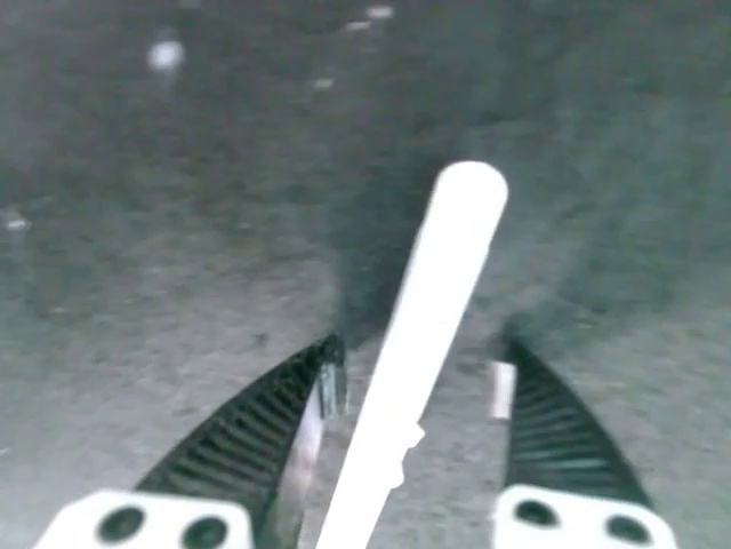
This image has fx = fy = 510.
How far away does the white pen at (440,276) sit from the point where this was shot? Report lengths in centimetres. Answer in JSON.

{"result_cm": 12.5}

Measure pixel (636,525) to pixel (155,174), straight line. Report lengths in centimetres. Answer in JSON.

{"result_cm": 11.5}

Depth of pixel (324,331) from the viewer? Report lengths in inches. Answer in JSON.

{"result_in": 5.5}

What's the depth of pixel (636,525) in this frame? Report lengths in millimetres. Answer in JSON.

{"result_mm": 76}

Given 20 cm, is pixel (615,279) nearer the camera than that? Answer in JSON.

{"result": true}

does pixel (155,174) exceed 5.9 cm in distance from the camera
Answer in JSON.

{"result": true}

